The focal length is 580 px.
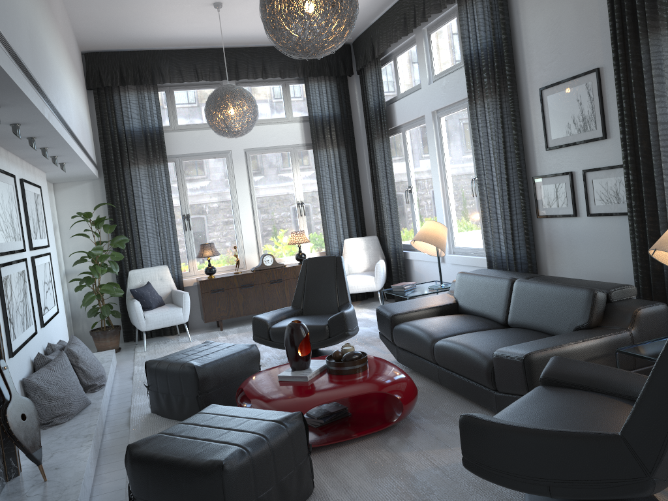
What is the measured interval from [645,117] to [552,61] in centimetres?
100

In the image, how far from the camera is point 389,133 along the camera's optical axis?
6764mm

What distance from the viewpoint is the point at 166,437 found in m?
2.42

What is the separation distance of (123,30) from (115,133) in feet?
3.84

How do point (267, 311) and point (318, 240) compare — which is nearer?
point (267, 311)

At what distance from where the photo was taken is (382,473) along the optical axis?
263 centimetres

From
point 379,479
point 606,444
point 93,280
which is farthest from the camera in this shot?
point 93,280

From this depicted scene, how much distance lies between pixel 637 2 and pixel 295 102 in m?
4.62

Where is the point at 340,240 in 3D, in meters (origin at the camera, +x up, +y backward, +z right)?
(-0.17, -7.35, 0.08)

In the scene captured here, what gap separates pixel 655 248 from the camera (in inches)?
104

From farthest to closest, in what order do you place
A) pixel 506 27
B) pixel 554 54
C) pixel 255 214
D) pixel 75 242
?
pixel 255 214
pixel 75 242
pixel 506 27
pixel 554 54

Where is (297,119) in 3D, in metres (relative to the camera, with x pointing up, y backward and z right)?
(1.36, -7.33, -0.46)

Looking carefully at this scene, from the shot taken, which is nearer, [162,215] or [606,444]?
[606,444]

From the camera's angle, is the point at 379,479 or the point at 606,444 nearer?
the point at 606,444

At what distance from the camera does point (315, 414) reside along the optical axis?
3.34m

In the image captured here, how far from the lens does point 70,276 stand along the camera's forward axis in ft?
21.3

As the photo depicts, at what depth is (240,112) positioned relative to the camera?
5.39 meters

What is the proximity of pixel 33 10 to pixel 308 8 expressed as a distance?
153 cm

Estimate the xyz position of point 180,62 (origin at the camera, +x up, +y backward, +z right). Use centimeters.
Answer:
(192, -672, -179)

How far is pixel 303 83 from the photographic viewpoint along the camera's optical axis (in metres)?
7.36

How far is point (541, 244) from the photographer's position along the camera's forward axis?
14.9ft

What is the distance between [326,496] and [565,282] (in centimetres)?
195

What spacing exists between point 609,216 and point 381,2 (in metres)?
3.45
